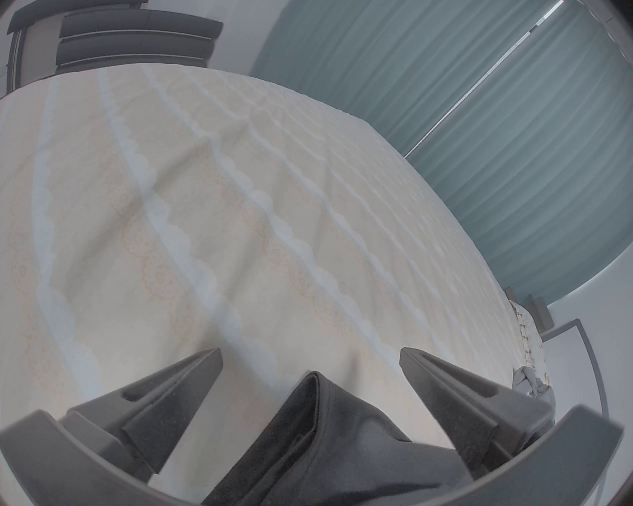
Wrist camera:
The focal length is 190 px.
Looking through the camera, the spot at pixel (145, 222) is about 0.094 m away.
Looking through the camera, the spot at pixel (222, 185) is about 0.144 m away.
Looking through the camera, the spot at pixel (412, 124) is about 1.076 m away.
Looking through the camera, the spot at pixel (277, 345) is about 0.106 m away.
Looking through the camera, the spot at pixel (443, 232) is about 0.488 m away.
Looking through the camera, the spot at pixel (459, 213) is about 1.143 m away.
